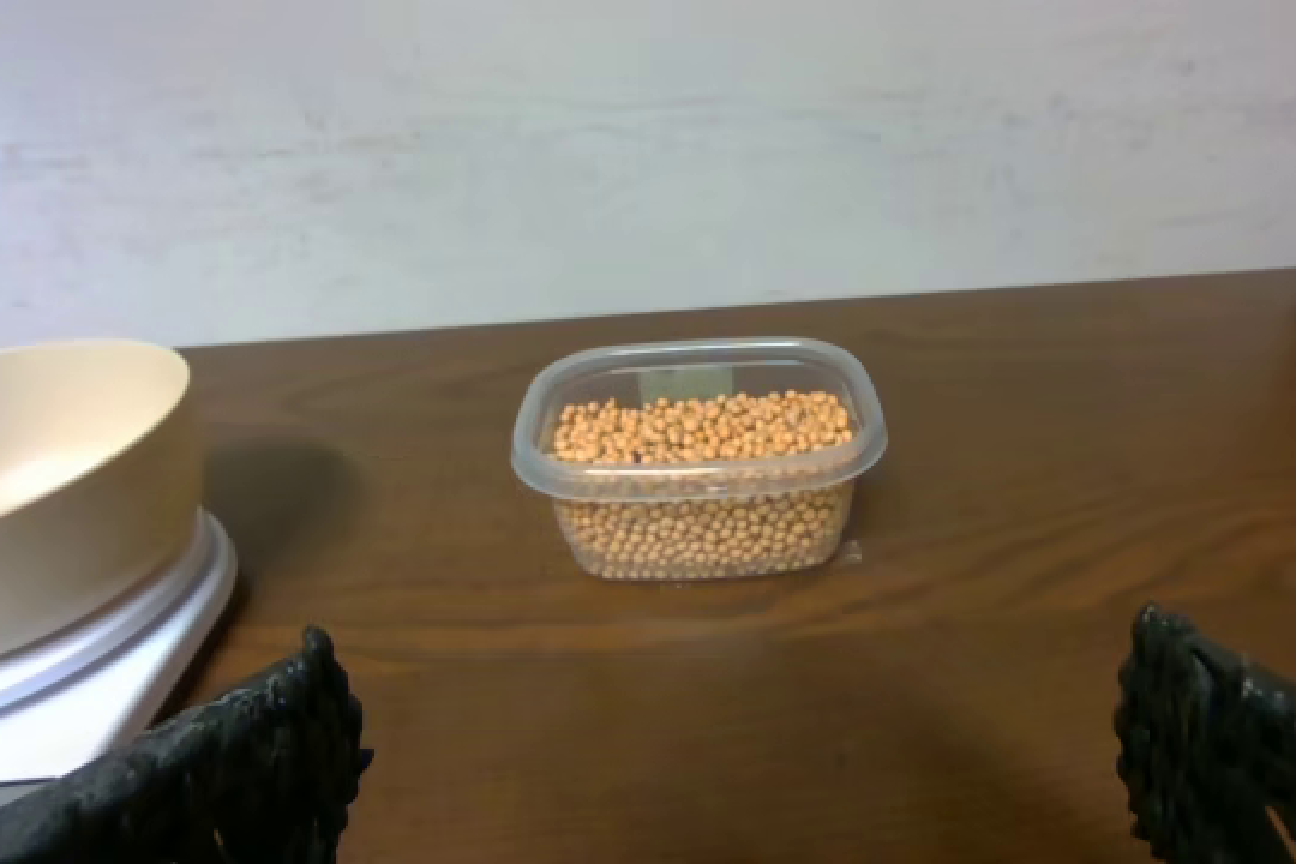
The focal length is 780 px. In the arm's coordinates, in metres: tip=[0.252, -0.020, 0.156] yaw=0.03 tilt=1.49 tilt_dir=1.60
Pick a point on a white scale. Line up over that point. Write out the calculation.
White scale: pixel (58, 699)
Spot straight below the gripper: below the picture
Offset right in the picture ≈ -0.248 m
Offset up in the picture ≈ 0.132 m
Picture right, in the arm's axes = (cos(yaw), sin(yaw)) = (cos(0.03), sin(0.03)) = (1.000, 0.030)
Picture up, in the arm's axes = (-sin(yaw), cos(yaw)) = (-0.030, 1.000)
Move = offset right × picture right + offset up × picture up = -0.248 × (1.000, 0.030) + 0.132 × (-0.030, 1.000) = (-0.252, 0.125) m
Target = tip + move = (0.252, -0.020) + (-0.252, 0.125) = (0.000, 0.105) m
Distance to move = √((-0.252)² + 0.125²) = 0.281 m
Lined up already (within 0.02 m)? 0.281 ≥ 0.02, so no
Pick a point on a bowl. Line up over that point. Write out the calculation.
Bowl: pixel (80, 442)
Spot straight below the gripper: below the picture
Offset right in the picture ≈ -0.303 m
Offset up in the picture ≈ 0.243 m
Picture right, in the arm's axes = (cos(yaw), sin(yaw)) = (cos(0.03), sin(0.03)) = (1.000, 0.030)
Picture up, in the arm's axes = (-sin(yaw), cos(yaw)) = (-0.030, 1.000)
Move = offset right × picture right + offset up × picture up = -0.303 × (1.000, 0.030) + 0.243 × (-0.030, 1.000) = (-0.310, 0.234) m
Target = tip + move = (0.252, -0.020) + (-0.310, 0.234) = (-0.058, 0.214) m
Distance to move = √((-0.310)² + 0.234²) = 0.388 m
Lined up already (within 0.02 m)? 0.388 ≥ 0.02, so no
